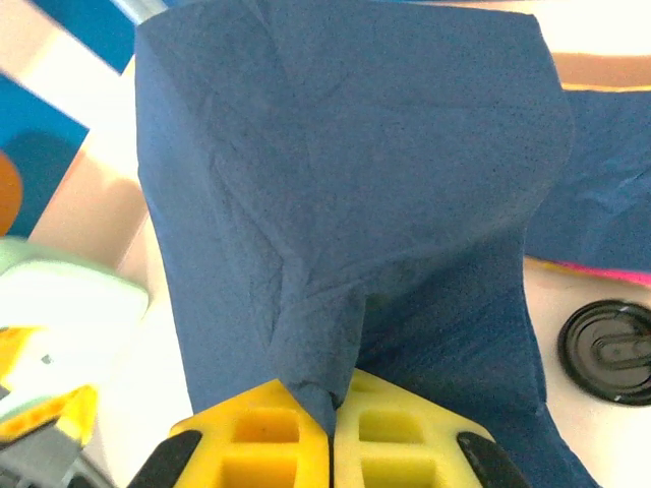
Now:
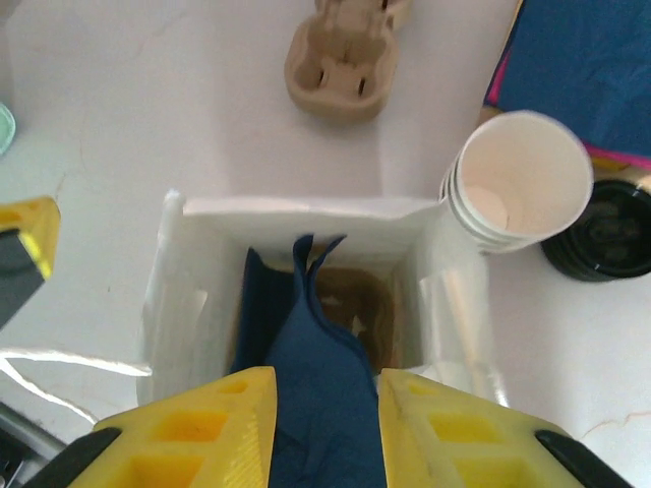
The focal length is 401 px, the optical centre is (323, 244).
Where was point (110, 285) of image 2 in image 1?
hidden
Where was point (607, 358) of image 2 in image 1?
out of view
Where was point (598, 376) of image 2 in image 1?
out of view
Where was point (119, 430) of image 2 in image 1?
on the gripper
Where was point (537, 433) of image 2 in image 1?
on the gripper
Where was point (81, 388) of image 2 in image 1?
out of view
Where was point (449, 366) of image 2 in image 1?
out of view
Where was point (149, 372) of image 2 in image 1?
out of view
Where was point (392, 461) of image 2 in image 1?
on the gripper
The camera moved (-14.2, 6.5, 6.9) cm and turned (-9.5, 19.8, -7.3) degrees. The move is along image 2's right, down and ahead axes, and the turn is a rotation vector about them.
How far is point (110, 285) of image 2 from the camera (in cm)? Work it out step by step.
Same point in image 1: hidden, so can't triangulate
Depth ≈ 42.4 cm
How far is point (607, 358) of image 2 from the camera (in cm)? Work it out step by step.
Same point in image 1: out of view, so can't triangulate
Depth ≈ 38.4 cm
